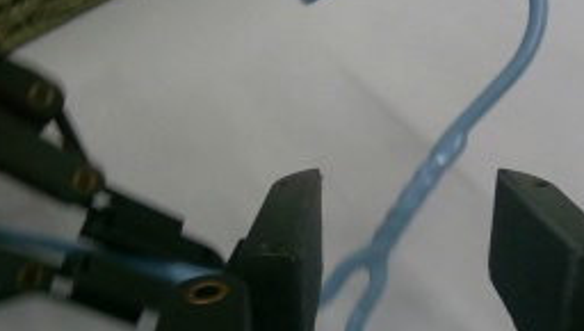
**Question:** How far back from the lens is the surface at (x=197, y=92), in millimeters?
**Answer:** 217mm

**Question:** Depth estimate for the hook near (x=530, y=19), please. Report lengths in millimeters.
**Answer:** 202mm

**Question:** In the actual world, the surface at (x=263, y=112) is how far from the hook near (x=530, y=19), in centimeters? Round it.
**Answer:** 12cm

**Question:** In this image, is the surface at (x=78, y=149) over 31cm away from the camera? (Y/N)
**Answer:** N

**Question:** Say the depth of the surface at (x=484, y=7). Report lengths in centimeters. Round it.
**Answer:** 21cm

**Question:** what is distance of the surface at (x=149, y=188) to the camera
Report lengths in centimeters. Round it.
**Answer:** 20cm

